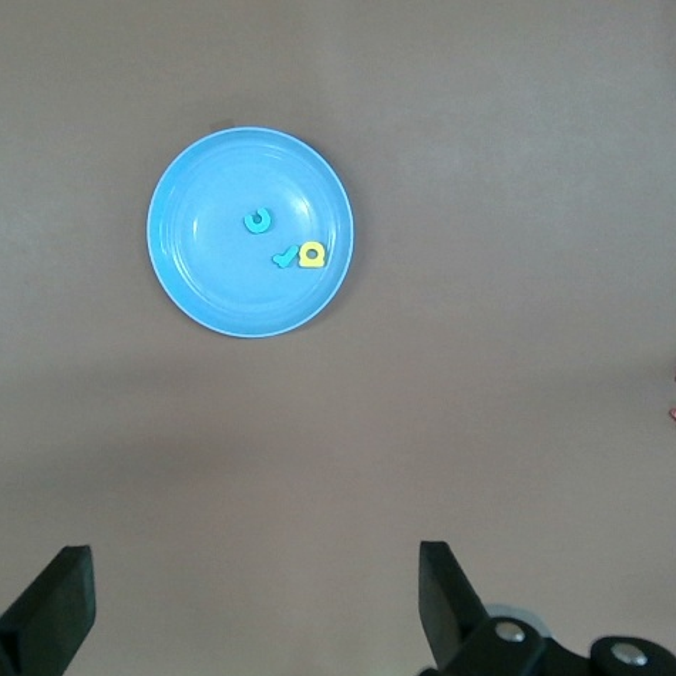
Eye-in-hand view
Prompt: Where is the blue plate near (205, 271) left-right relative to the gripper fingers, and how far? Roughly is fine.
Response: Left: 8cm

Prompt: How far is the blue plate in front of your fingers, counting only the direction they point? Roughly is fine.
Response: Roughly 40cm

